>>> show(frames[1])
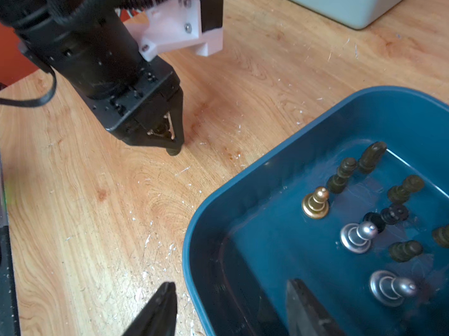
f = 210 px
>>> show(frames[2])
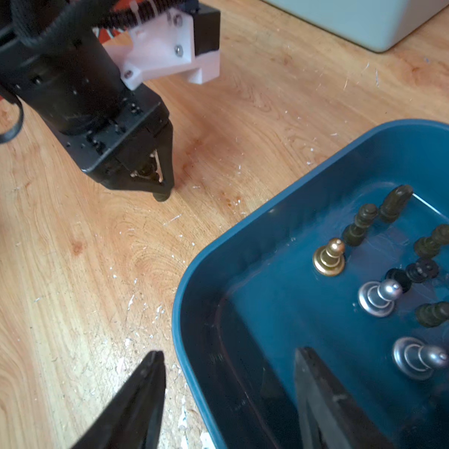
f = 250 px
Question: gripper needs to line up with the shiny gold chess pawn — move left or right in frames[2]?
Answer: Right.

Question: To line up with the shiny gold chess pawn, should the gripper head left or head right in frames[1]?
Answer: Right.

